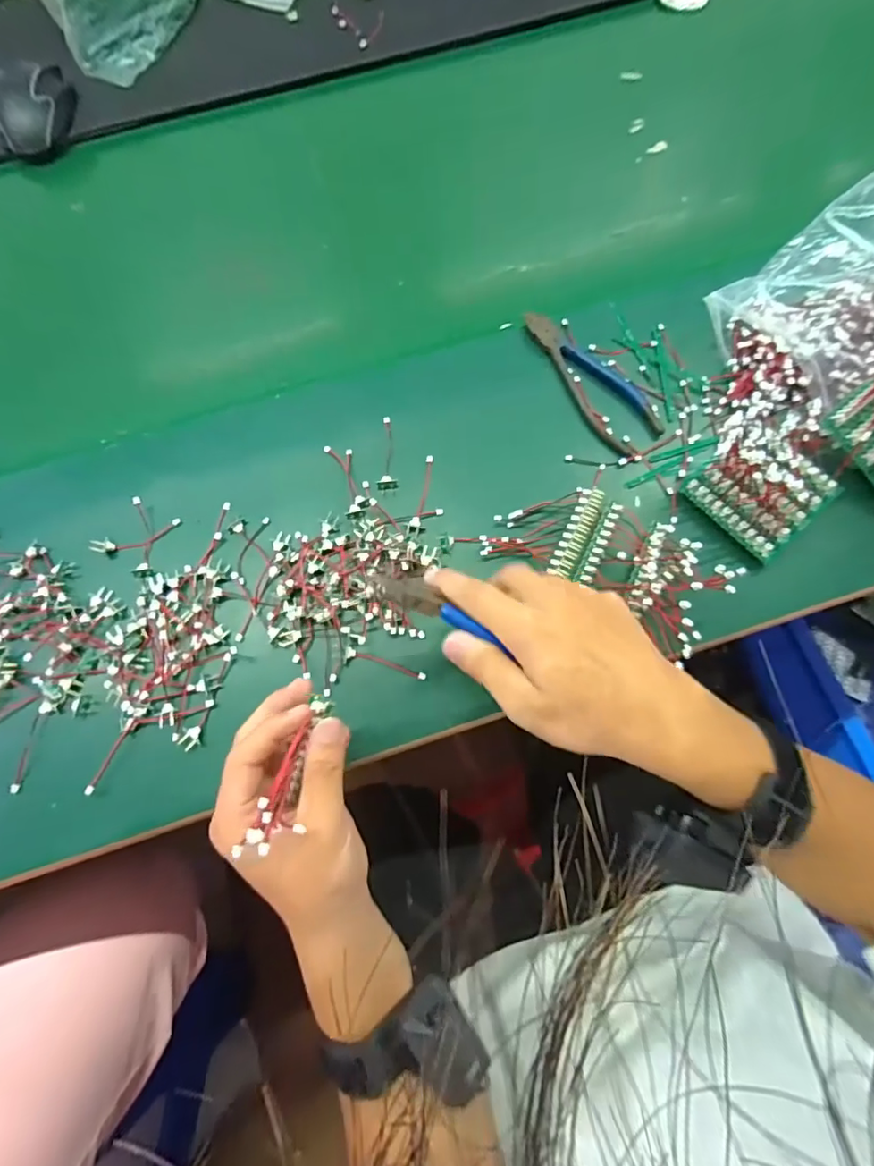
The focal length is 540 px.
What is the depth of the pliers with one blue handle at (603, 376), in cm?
42.9
